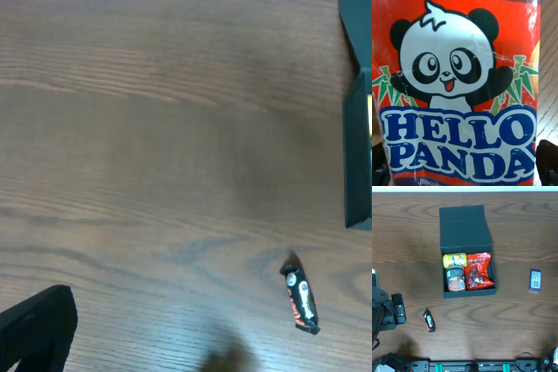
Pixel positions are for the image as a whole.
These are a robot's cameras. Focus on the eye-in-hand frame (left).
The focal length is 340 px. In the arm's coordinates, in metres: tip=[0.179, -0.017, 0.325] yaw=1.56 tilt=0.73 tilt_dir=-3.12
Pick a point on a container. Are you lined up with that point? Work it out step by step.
Container: at (357, 155)
Where the gripper would land, going straight down: (230, 286)
Gap right in the image: about 0.156 m
Gap up in the image: about 0.160 m
Image right, in the arm's axes = (cos(yaw), sin(yaw)) = (cos(1.56), sin(1.56)) = (0.011, 1.000)
Image up, in the arm's axes = (-sin(yaw), cos(yaw)) = (-1.000, 0.011)
Move = gap right * image right + gap up * image up = 0.156 * (0.011, 1.000) + 0.160 * (-1.000, 0.011) = (-0.158, 0.158) m
Goal = tip + move = (0.179, -0.017) + (-0.158, 0.158) = (0.021, 0.141) m
Distance to move = sqrt((-0.158)^2 + 0.158^2) = 0.223 m
Lined up (within 0.02 m)? 0.223 >= 0.02, so no
